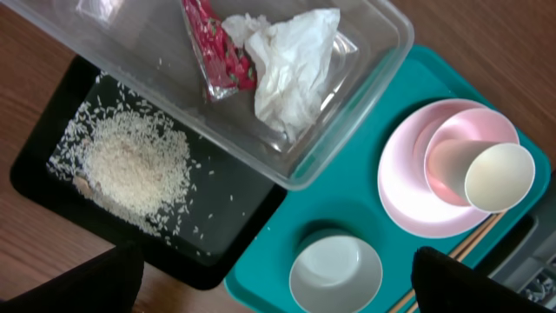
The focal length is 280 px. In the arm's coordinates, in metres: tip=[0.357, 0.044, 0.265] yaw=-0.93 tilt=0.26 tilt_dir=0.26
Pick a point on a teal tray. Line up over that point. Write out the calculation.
Teal tray: at (340, 200)
Going straight down, the gripper lands at: (257, 139)
Offset right in the image ≈ 0.113 m
Offset up in the image ≈ -0.084 m
Image right, in the arm's axes = (cos(yaw), sin(yaw)) = (cos(-0.93), sin(-0.93)) = (0.598, -0.802)
Image up, in the arm's axes = (-sin(yaw), cos(yaw)) = (0.802, 0.598)
Move = offset right × image right + offset up × image up = 0.113 × (0.598, -0.802) + (-0.084) × (0.802, 0.598) = (0.000, -0.141) m
Goal = tip + move = (0.357, 0.044) + (0.000, -0.141) = (0.357, -0.097) m
Length of the move = √(0.000² + (-0.141)²) = 0.141 m
Already lined up (within 0.02 m)? 0.141 ≥ 0.02, so no
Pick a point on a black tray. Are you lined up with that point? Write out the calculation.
Black tray: at (201, 273)
Going straight down, the gripper lands at: (257, 139)
Offset right in the image ≈ -0.077 m
Offset up in the image ≈ -0.185 m
Image right, in the arm's axes = (cos(yaw), sin(yaw)) = (cos(-0.93), sin(-0.93)) = (0.598, -0.802)
Image up, in the arm's axes = (-sin(yaw), cos(yaw)) = (0.802, 0.598)
Move = offset right × image right + offset up × image up = -0.077 × (0.598, -0.802) + (-0.185) × (0.802, 0.598) = (-0.194, -0.049) m
Goal = tip + move = (0.357, 0.044) + (-0.194, -0.049) = (0.163, -0.005) m
Length of the move = √((-0.194)² + (-0.049)²) = 0.200 m
Lined up (within 0.02 m)? 0.200 ≥ 0.02, so no
